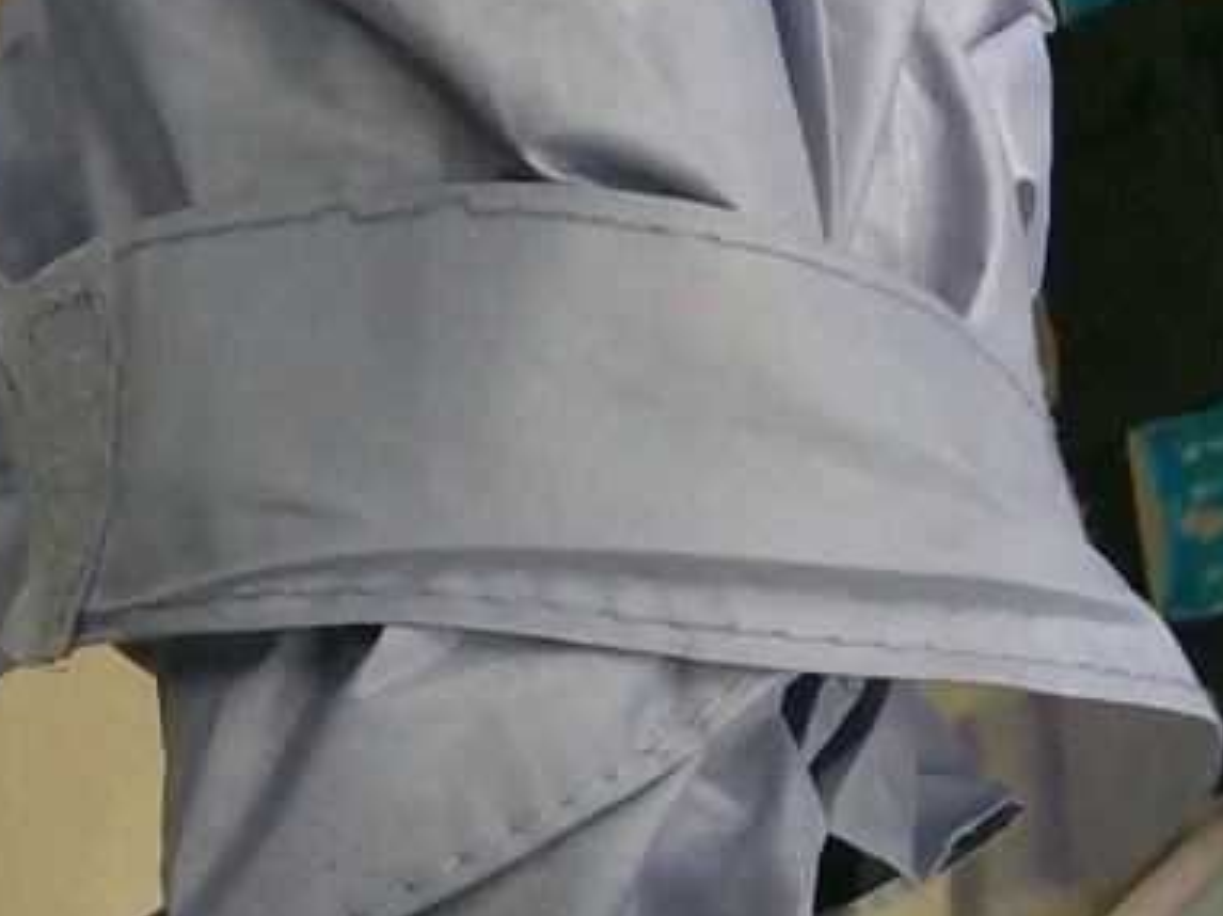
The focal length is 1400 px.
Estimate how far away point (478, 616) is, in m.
0.085
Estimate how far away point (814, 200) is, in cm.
10.4
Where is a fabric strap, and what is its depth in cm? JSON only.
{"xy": [539, 417], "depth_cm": 8.9}
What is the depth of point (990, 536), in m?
0.089
